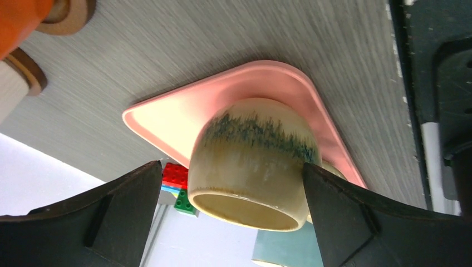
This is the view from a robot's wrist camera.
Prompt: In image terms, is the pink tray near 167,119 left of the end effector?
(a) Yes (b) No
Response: (a) Yes

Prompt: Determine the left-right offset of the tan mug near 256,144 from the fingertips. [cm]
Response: Right 1.5cm

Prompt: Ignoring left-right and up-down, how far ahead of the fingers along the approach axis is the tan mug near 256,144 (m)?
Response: 0.006m

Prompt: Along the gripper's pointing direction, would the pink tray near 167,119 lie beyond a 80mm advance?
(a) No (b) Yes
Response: (b) Yes

